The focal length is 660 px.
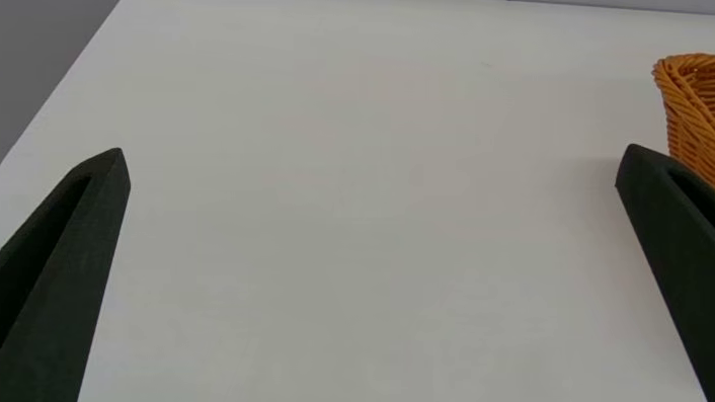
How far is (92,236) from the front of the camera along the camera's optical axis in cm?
9.8

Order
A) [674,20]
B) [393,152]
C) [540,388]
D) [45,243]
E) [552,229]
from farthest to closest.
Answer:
[674,20]
[393,152]
[552,229]
[540,388]
[45,243]

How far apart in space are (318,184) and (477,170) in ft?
0.40

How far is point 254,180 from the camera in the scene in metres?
0.46

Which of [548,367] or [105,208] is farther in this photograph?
[548,367]

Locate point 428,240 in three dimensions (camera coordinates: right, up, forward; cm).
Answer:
(4.6, -2.6, 43.1)

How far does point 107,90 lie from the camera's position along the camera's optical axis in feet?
1.76

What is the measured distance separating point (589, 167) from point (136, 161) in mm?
343

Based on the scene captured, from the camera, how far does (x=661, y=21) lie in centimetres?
73.8

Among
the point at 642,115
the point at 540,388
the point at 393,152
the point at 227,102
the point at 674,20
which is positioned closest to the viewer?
the point at 540,388

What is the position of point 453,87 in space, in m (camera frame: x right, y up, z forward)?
(0.085, 0.101, 0.587)

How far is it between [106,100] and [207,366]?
279mm

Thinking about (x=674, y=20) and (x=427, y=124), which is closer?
(x=427, y=124)

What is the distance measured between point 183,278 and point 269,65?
0.869 feet

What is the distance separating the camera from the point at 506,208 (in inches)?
18.29

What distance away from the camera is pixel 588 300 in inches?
15.92

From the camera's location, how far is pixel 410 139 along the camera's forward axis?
0.52 metres

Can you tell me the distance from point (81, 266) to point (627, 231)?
0.43 m

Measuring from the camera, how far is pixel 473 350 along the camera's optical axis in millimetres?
367

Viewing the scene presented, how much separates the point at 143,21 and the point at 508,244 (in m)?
0.42

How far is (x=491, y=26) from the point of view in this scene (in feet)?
2.27

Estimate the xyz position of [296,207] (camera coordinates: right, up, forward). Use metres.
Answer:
(-0.042, -0.004, 0.446)

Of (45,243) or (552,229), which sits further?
(552,229)
